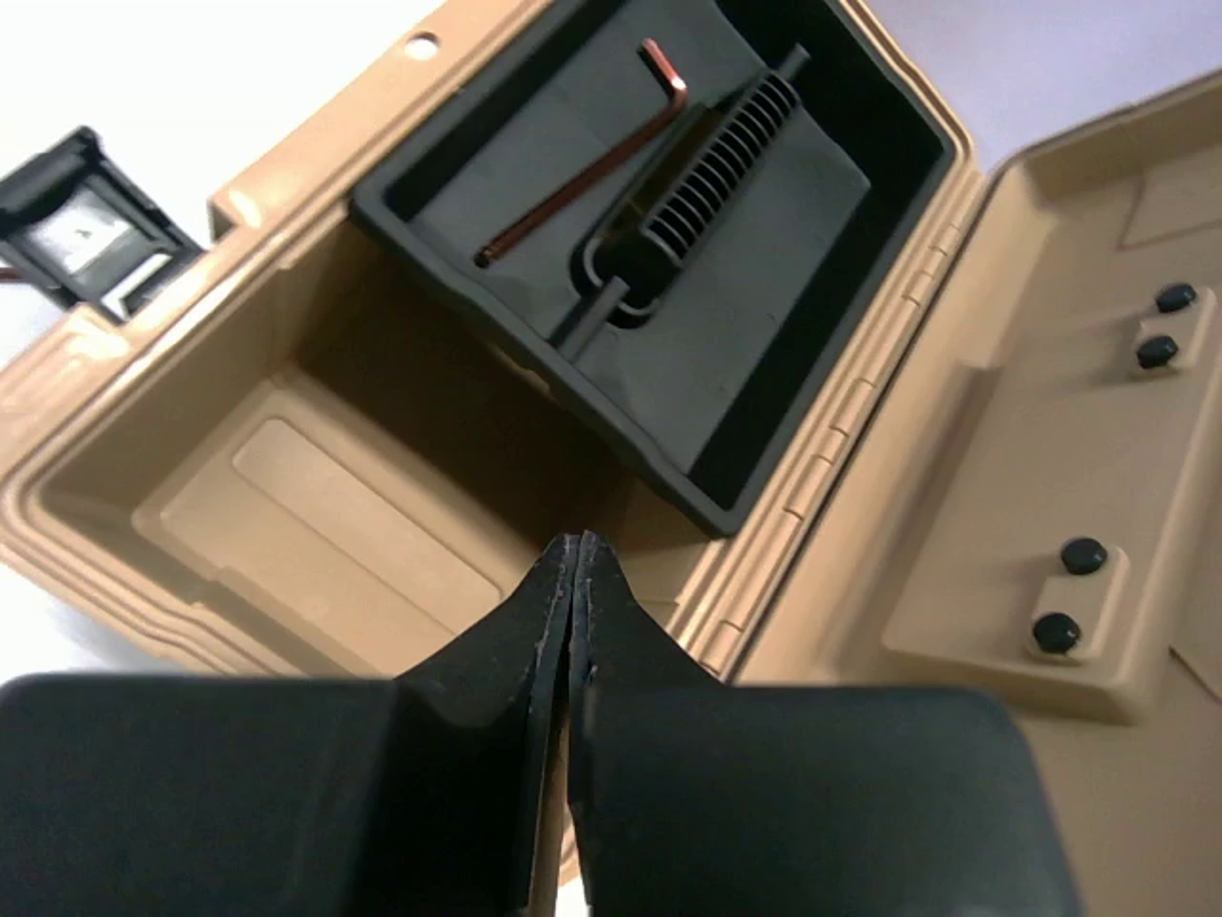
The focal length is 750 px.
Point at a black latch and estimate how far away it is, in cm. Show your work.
Location: (83, 234)
Opposite edges: (29, 282), (135, 185)
Apparent size = sqrt((135 - 29)**2 + (282 - 185)**2) = 144 px
Real size ~ 4.8 cm
Depth = focal length * real size / apparent size = 750 * 4.8 / 144 = 25.0 cm
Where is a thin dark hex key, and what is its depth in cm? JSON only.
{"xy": [676, 90], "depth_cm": 38.7}
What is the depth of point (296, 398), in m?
0.405
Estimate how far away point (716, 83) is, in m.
0.405
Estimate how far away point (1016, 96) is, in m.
0.492
